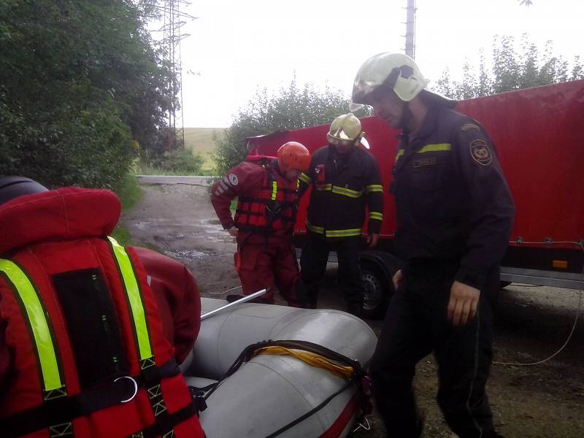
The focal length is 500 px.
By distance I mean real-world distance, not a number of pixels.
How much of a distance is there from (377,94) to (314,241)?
2.36 m

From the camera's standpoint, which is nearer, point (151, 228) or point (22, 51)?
point (22, 51)

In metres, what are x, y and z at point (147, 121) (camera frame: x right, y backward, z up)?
(-5.80, -20.19, 3.90)

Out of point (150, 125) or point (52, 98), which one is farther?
point (150, 125)

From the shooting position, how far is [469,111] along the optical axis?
4.57m

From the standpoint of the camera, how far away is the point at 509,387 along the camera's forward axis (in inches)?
144

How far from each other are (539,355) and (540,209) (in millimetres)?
1246

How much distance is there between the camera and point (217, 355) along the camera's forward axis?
311 centimetres

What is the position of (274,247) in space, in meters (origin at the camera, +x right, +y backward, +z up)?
(-0.15, -4.36, -0.25)

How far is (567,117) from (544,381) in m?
2.05

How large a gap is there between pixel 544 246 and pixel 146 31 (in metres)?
7.82

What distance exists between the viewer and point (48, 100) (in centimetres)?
657

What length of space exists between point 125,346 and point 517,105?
3.97 meters

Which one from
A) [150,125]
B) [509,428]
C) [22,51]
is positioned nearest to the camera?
[509,428]

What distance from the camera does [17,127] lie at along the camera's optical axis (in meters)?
5.90

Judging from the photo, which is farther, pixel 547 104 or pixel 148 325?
pixel 547 104

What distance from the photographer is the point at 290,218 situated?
14.5 ft

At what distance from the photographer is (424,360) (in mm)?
4219

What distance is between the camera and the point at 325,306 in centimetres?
599

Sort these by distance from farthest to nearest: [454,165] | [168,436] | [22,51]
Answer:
1. [22,51]
2. [454,165]
3. [168,436]

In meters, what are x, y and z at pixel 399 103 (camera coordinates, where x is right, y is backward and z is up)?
(0.51, -2.39, 0.55)

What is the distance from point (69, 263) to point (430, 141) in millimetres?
1586

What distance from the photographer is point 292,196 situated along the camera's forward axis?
4.46 m
